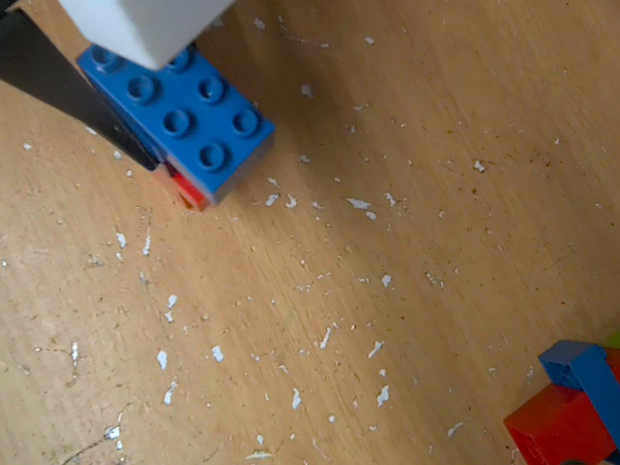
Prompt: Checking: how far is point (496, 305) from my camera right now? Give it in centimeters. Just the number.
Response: 27.9

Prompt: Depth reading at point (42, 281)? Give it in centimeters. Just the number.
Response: 26.1

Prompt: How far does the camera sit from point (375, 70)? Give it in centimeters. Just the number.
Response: 29.3

